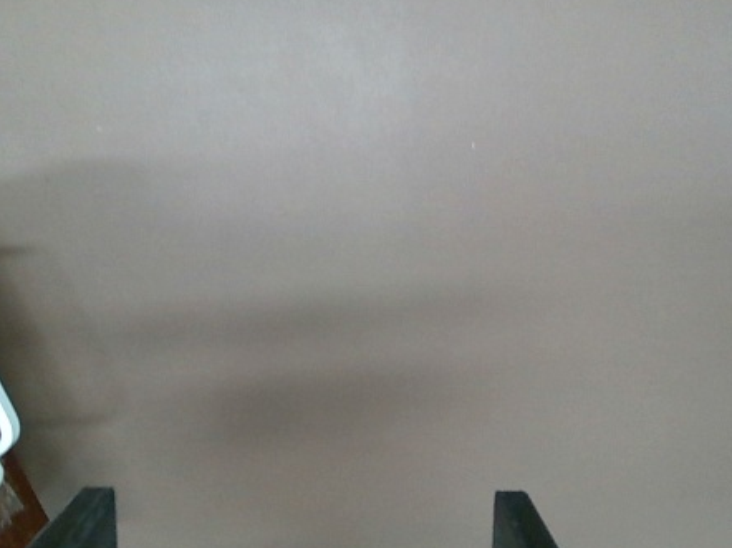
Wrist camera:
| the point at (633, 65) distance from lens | 58.6 centimeters |
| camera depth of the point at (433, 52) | 56.8 centimeters |
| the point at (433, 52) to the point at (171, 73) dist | 23.1 centimeters |
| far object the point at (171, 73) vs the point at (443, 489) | the point at (443, 489) |
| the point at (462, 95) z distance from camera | 57.8 centimeters |
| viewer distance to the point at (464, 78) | 57.6 centimeters |
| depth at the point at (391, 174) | 58.8 centimeters |
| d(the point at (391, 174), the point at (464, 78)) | 10.7 centimeters |
